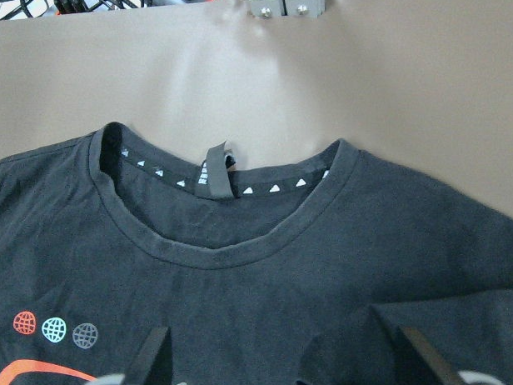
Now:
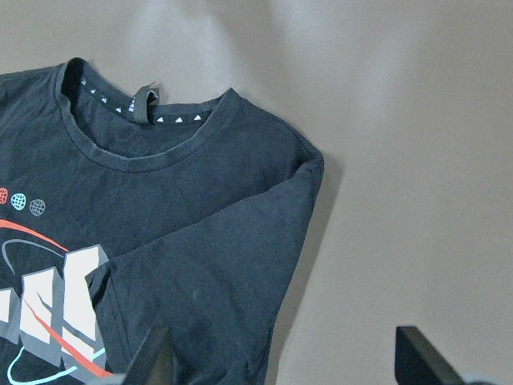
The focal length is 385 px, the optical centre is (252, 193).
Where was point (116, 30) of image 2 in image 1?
[154, 85]
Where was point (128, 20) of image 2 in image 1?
[168, 72]
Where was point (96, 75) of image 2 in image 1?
[141, 142]
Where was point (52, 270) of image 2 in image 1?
out of view
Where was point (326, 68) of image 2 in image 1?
[458, 101]
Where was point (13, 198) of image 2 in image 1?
[46, 326]
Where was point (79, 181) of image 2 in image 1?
[140, 289]
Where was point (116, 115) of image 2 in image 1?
[179, 191]
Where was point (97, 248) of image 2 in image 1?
out of view
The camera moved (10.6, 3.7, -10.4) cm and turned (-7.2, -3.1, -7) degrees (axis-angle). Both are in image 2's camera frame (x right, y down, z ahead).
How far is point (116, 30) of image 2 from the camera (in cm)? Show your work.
Same point in image 1: (154, 85)
Lens distortion: small
With the camera's turn undone = (154, 85) rotated by (7.2, 3.1, 7) degrees = (189, 22)
Disparity in x = 189 − 116 = 73 px
Pixels from centre = 189 − 252 = -63 px
Depth = (focal length × move right − pixels from centre × move ahead) / disparity = (385 × 10.6 − (-63) × (-10.4)) / 73 = (4081 − 655.2) / 73 = 3425.8 / 73 = 46.9 cm
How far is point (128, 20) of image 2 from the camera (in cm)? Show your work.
Same point in image 1: (168, 72)
Lens distortion: small
With the camera's turn undone = (168, 72) rotated by (7.2, 3.1, 7) degrees = (205, 9)
Disparity in x = 205 − 128 = 77 px
Pixels from centre = 205 − 252 = -47 px
Depth = (focal length × move right − pixels from centre × move ahead) / disparity = (385 × 10.6 − (-47) × (-10.4)) / 77 = (4081 − 488.8) / 77 = 3592.2 / 77 = 46.7 cm
